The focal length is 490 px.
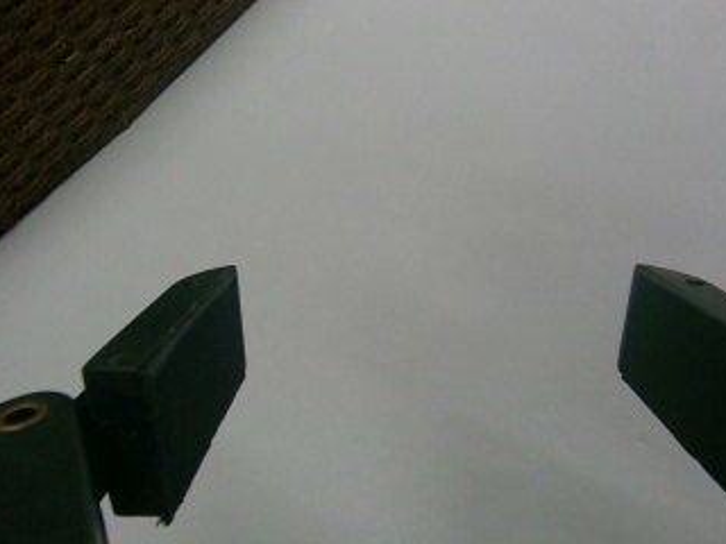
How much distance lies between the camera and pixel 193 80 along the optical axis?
0.368 m

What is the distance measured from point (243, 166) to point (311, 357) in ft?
0.453

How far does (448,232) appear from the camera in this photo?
219 millimetres

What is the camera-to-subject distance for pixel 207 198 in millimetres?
286

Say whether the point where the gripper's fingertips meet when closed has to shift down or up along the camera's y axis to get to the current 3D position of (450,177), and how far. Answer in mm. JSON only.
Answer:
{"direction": "up", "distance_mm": 52}

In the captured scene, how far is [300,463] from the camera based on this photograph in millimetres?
183

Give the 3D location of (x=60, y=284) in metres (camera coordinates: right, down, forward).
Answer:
(-0.171, 0.007, 0.286)

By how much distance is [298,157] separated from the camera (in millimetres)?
282

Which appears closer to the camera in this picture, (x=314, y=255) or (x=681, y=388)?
(x=681, y=388)

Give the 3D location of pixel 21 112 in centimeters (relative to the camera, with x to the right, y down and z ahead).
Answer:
(-21.0, -9.9, 31.2)

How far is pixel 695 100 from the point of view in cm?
21.6

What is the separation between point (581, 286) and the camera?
185 millimetres

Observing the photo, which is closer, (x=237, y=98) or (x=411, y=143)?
(x=411, y=143)

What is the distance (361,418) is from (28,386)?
17.7 centimetres

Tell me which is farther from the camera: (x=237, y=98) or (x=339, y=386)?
(x=237, y=98)

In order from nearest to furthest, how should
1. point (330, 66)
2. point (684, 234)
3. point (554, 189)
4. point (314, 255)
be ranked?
point (684, 234) < point (554, 189) < point (314, 255) < point (330, 66)

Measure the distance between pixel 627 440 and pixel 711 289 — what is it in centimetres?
8.9

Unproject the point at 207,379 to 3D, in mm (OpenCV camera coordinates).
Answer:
(-26, 18, 84)

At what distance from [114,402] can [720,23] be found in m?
0.307

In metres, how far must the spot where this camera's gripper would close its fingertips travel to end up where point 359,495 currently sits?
0.092

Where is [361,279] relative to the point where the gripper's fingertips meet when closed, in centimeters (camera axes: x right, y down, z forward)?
(-1.4, -0.3, 10.8)

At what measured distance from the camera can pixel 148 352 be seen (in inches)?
2.76

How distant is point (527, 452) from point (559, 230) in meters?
0.092

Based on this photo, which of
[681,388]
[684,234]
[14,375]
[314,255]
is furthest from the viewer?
[14,375]

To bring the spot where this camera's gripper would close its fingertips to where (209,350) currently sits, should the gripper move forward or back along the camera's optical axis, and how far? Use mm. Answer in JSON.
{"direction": "back", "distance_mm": 27}

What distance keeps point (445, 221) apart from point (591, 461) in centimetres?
11.5

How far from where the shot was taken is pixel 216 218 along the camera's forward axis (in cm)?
27.4
